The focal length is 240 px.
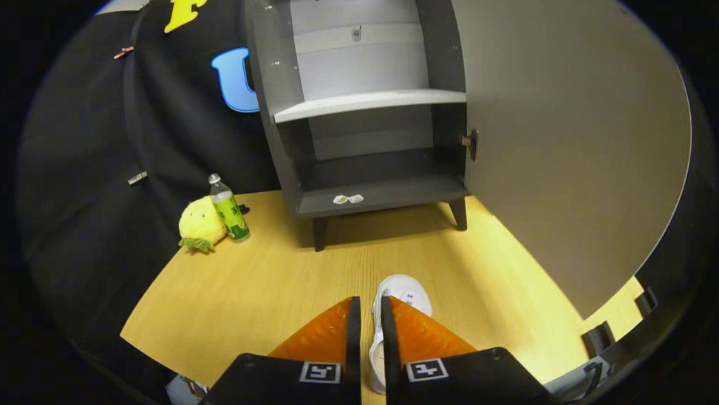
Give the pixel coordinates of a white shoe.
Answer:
[406,288]

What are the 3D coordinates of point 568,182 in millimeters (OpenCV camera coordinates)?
(208, -21, 174)

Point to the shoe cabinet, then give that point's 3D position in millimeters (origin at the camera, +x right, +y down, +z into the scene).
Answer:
[363,100], at (5, -192, 363)

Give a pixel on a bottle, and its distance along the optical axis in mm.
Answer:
(229, 209), 519 mm

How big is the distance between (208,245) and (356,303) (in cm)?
53.5

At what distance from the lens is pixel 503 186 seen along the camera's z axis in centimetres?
30.9

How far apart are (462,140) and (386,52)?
364 mm

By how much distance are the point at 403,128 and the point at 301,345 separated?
2.140 ft

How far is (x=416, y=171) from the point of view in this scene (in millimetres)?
534

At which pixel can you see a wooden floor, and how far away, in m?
[274, 284], 0.439 m

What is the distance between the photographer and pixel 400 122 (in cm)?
63.2

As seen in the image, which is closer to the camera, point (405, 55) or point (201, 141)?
point (405, 55)

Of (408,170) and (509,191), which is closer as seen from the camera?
(509,191)

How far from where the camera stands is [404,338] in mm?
94

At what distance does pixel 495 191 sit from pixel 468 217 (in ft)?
0.732

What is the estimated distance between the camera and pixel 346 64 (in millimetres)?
542

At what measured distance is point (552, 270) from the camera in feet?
0.677

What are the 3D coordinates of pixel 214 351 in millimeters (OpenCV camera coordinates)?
(-263, 307, 292)

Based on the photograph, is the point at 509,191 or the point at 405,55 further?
the point at 405,55

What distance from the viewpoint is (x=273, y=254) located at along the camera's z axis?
52.3 cm

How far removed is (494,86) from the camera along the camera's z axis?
0.867ft

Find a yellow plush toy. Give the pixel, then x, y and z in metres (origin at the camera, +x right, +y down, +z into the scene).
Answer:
(200, 224), at (-0.390, 0.063, 0.501)
